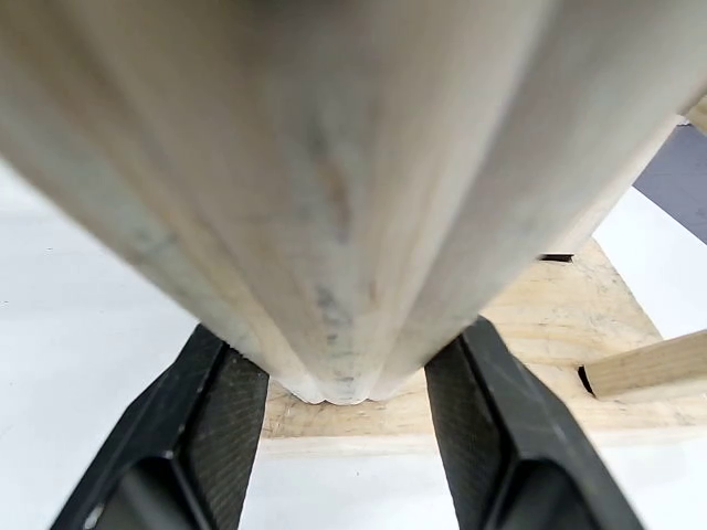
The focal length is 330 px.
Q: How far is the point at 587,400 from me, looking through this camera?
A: Approximately 0.159 metres.
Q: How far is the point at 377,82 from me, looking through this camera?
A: Approximately 0.029 metres.
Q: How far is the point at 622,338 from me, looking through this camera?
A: Approximately 0.191 metres.
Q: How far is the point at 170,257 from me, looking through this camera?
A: Approximately 0.048 metres.
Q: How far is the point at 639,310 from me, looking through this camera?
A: Approximately 0.208 metres.
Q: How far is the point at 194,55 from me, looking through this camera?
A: Approximately 0.027 metres.
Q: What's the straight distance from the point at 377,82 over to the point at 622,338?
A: Approximately 0.228 metres.
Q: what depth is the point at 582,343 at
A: Approximately 0.185 metres.
